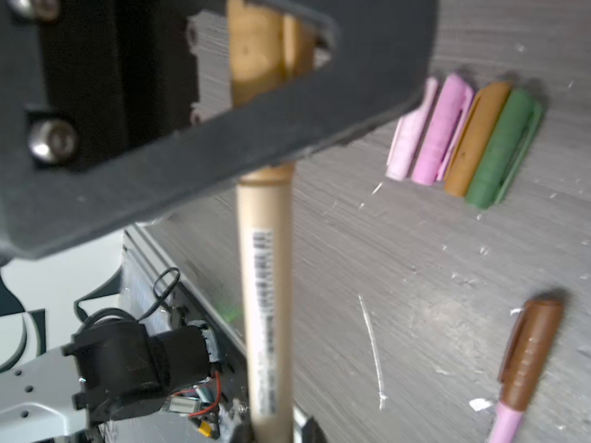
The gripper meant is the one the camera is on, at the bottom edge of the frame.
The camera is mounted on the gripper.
Up or down, and how much, to bring the fingers in line with the tan pen at (266, 310) in the wrist camera picture?
Options: 3.6 centimetres down | 3.6 centimetres up
Answer: 3.6 centimetres up
What lateral correction lines the TCP up with the tan pen at (266, 310)?
Answer: 0.2 centimetres left
